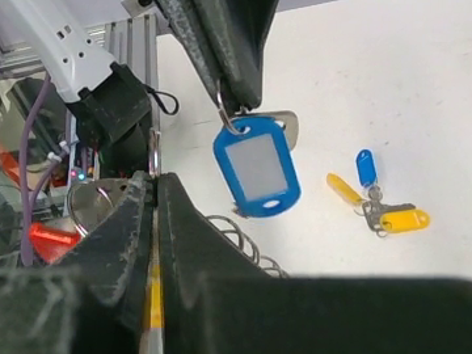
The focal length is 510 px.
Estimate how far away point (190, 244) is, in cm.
9.1
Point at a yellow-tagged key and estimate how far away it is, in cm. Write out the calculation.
Pixel: (409, 219)
Edge pixels: (380, 223), (428, 218)
Apparent size = sqrt((428 - 380)^2 + (223 - 218)^2) = 48 px
Real size: about 4.8 cm
Depth = focal length * real size / apparent size = 510 * 4.8 / 48 = 51.0 cm
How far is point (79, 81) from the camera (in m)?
0.540
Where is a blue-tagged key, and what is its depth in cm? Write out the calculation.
Pixel: (367, 177)
Edge pixels: (362, 150), (370, 186)
Apparent size = sqrt((370 - 362)^2 + (186 - 150)^2) = 37 px
Real size: about 4.3 cm
Depth = focal length * real size / apparent size = 510 * 4.3 / 37 = 59.3 cm
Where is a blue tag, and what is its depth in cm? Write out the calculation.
Pixel: (255, 160)
Edge pixels: (239, 118), (275, 214)
Apparent size = sqrt((275 - 239)^2 + (214 - 118)^2) = 103 px
Real size: about 3.1 cm
Depth = focal length * real size / apparent size = 510 * 3.1 / 103 = 15.3 cm
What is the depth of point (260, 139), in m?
0.146
